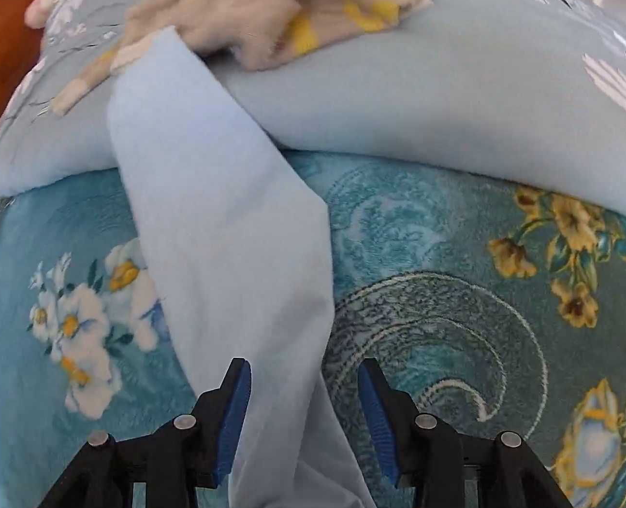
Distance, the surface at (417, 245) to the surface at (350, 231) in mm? About 38 millimeters apart.
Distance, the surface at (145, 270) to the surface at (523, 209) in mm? About 253 millimeters apart.
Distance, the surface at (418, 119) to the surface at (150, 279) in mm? About 195 millimeters apart.
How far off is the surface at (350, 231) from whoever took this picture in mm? That's 165 millimeters.
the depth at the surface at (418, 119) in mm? It's 152 millimeters away.
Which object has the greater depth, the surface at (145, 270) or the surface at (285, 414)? The surface at (145, 270), it's more distant.
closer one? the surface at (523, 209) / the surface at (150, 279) The surface at (523, 209) is nearer the lens.
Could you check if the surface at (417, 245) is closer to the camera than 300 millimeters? Yes.
